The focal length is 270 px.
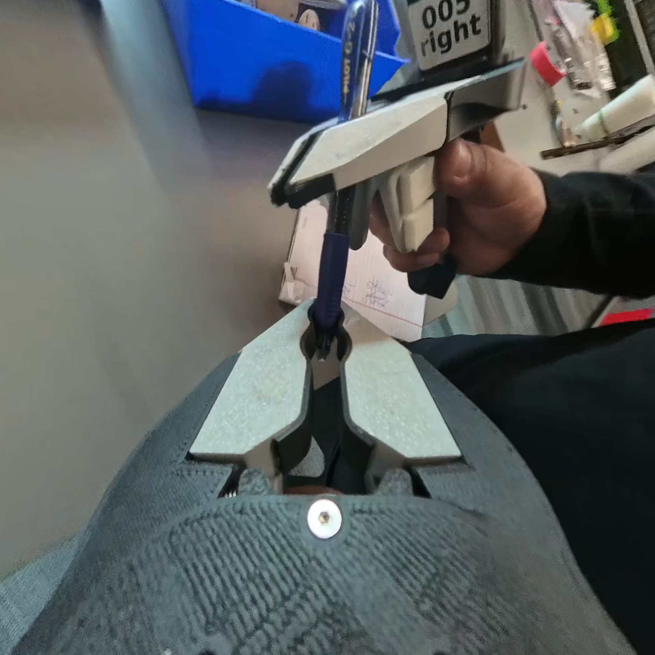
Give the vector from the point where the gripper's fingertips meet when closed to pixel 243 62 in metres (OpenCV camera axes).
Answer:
(-0.073, -0.214, 0.086)

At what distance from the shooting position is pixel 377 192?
0.163 meters

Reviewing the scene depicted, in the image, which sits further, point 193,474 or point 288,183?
point 288,183

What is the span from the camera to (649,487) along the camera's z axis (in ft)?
0.467

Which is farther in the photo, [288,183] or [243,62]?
[243,62]

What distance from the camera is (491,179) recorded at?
0.141 m

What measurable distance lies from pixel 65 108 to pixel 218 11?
144 millimetres

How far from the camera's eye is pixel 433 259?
17.9cm

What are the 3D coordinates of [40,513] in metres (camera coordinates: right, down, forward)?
(-0.187, 0.121, 0.179)

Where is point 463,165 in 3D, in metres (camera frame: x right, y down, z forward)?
(0.060, -0.072, 0.122)

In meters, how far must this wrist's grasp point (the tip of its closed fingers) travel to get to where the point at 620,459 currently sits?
0.188

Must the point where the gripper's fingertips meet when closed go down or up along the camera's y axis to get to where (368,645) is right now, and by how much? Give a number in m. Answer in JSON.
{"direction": "down", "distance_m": 0.058}

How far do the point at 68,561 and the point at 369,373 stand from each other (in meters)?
1.076

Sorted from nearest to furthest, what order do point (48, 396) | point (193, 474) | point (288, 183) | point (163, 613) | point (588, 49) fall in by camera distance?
point (163, 613) < point (193, 474) < point (288, 183) < point (48, 396) < point (588, 49)

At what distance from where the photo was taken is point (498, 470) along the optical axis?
6.1cm

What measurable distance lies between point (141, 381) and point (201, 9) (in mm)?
272

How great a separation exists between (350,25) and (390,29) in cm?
30.1

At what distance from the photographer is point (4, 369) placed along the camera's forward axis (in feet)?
0.596

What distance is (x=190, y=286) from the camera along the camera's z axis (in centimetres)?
24.5

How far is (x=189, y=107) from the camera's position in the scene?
0.270 meters

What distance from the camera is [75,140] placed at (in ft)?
0.722

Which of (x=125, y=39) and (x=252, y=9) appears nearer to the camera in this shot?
(x=252, y=9)

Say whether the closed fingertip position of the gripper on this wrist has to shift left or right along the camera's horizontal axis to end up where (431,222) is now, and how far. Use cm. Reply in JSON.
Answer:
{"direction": "right", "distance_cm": 5.0}

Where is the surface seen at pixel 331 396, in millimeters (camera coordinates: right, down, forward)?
(4, 73, 291)

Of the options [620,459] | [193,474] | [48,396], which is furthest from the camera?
[48,396]

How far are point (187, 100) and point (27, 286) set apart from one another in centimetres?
22.0

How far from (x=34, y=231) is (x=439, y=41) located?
0.294 m
